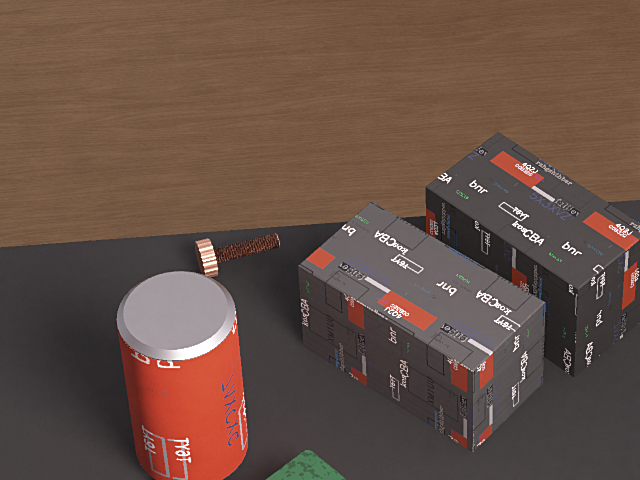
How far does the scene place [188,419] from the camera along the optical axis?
4.742 ft

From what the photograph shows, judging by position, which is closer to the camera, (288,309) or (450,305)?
(450,305)

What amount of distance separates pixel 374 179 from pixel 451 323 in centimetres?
148.3

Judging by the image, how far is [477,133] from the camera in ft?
9.839

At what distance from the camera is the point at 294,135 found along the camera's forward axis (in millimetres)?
3009

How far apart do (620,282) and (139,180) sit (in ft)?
4.930

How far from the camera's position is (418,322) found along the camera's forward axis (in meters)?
1.478

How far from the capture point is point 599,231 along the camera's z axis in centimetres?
151.3

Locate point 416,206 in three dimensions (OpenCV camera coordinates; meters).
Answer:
(0.109, -0.038, 2.923)

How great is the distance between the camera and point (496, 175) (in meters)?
1.548

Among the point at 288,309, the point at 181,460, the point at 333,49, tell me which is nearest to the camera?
the point at 181,460

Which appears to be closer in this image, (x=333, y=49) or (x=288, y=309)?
(x=288, y=309)

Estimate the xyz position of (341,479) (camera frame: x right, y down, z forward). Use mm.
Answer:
(12, 134, 1451)

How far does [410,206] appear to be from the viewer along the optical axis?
2.923 metres

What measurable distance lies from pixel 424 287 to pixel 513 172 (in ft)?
0.335

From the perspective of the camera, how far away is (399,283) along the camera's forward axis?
1499 millimetres

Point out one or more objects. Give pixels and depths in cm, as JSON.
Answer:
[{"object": "box", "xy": [422, 325], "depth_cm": 147.7}]

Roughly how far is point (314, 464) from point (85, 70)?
1.697 metres
